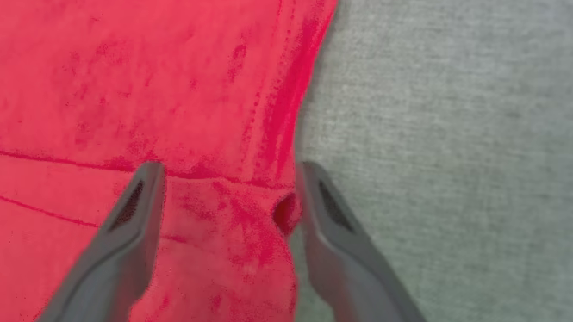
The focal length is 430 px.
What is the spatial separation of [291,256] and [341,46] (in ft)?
0.20

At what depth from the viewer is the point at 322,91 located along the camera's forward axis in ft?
0.41

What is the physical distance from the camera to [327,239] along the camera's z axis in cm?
8.8

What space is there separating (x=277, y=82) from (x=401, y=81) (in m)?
0.03

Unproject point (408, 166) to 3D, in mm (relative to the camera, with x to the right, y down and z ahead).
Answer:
(32, 1, 118)

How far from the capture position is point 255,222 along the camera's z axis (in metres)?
0.12

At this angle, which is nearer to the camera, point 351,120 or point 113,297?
point 113,297

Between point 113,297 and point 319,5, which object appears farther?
point 319,5

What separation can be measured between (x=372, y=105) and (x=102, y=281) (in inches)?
3.30

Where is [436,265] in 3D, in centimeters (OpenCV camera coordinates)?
(3.8, 2.7, 11.4)

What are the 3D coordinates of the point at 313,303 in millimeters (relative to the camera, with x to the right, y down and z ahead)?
(7, 39, 117)

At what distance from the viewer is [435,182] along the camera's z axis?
4.60 inches

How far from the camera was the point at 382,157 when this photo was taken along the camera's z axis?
0.391 ft

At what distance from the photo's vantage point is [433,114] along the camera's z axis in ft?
0.39

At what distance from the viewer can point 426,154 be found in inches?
4.65

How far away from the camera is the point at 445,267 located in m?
0.11

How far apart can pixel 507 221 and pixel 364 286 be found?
5.5cm

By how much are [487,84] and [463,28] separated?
0.057ft

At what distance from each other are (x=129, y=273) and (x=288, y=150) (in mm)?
58

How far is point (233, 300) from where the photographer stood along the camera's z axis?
11.4 centimetres

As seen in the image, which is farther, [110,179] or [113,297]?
[110,179]
